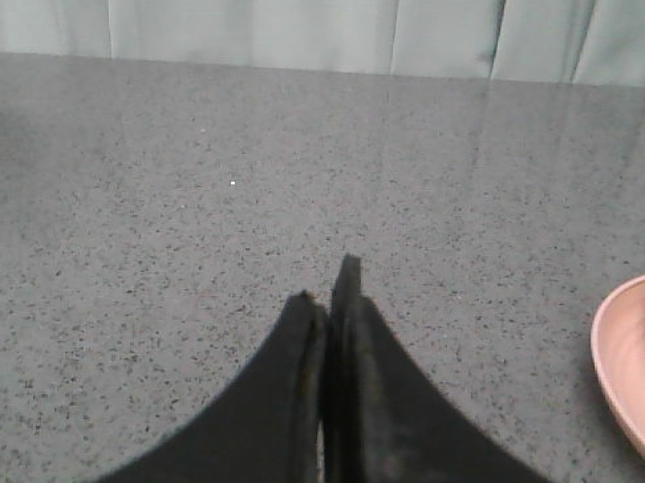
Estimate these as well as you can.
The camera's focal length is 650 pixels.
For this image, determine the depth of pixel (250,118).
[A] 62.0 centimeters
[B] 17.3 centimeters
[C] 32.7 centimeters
A
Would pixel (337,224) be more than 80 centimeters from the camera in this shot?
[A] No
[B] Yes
A
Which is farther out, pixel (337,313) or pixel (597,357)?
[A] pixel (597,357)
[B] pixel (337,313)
A
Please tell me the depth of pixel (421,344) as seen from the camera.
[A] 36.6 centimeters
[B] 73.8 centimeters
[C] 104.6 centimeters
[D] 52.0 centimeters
A
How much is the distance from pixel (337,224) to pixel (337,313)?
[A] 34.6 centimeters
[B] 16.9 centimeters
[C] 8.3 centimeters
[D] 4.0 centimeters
A
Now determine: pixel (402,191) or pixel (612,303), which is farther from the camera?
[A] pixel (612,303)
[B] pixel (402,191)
B
